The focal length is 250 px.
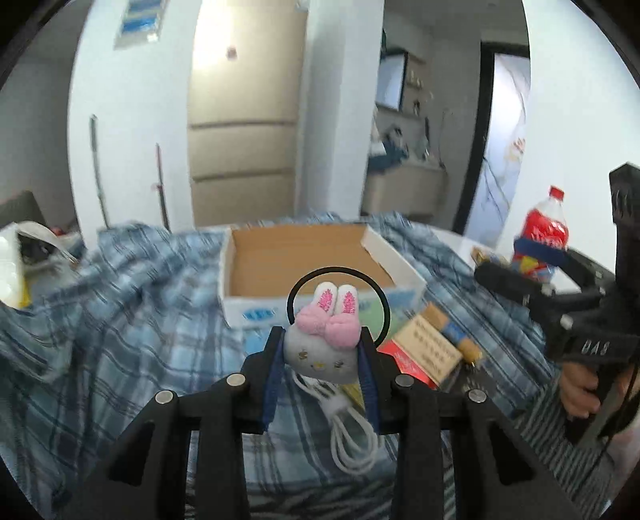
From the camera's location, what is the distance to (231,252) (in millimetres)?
347

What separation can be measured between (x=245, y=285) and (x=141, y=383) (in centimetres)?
18.6

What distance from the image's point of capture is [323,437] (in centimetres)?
15.9

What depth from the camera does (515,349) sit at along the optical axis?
23.7 cm

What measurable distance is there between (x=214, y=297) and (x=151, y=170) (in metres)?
1.47

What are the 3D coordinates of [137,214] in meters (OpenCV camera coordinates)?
(-1.223, -0.372, 1.282)

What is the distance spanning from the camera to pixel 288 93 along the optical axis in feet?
3.04

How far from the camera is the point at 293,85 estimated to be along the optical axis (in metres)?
0.91

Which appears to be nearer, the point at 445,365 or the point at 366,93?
the point at 445,365

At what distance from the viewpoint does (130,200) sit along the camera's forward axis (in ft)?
3.97

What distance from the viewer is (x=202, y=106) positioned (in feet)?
2.62

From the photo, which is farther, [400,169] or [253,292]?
[400,169]

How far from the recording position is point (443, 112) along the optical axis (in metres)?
1.69

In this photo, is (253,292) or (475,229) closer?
(253,292)

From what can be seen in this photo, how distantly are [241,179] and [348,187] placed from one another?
66.9 cm

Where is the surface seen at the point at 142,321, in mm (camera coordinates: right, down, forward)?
(-196, 57, 216)

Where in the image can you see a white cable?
(351, 440)

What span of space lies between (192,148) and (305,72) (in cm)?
103.4
